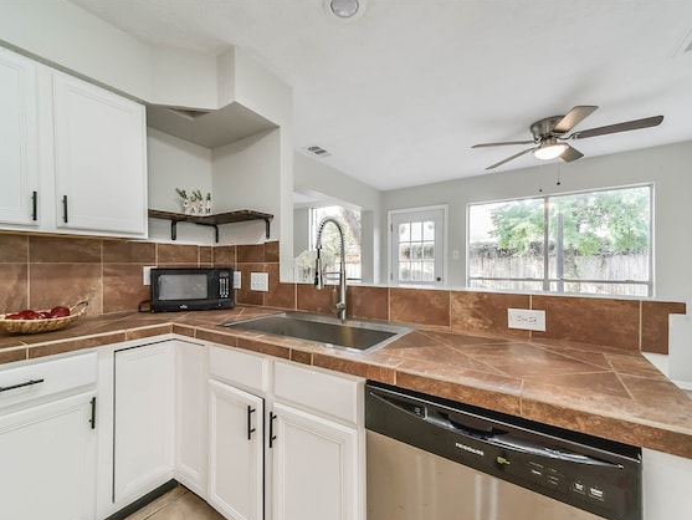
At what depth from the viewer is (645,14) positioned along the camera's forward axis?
4.79ft

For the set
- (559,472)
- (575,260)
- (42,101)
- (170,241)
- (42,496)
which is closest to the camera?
(559,472)

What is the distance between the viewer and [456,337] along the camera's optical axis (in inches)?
46.3

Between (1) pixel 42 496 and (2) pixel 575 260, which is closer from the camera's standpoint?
(1) pixel 42 496

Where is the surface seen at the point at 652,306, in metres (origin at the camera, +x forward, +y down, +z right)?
(1.00, 0.16, 1.03)

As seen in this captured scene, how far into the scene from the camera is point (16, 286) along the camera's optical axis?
132cm

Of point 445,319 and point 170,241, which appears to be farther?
point 170,241

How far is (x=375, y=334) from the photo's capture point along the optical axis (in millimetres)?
1380

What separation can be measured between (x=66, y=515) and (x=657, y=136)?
5.08 m

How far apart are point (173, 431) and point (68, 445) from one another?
0.41 metres

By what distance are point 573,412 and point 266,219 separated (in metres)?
1.74

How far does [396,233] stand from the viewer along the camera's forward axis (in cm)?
489

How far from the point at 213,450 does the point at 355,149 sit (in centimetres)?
291

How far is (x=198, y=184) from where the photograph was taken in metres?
2.15

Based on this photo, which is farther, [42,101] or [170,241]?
[170,241]

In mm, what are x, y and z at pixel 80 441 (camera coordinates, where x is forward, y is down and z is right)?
(1097, 731, -1076)

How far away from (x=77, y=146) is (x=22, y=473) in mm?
1376

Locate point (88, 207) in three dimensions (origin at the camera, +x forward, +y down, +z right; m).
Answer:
(1.37, -0.26, -1.29)

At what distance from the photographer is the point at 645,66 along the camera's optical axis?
1.86m

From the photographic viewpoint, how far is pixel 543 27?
1.53 m

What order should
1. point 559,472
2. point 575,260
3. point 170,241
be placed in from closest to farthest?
point 559,472, point 170,241, point 575,260

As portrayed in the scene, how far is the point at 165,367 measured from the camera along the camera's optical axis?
1363mm

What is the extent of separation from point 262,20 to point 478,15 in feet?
3.54
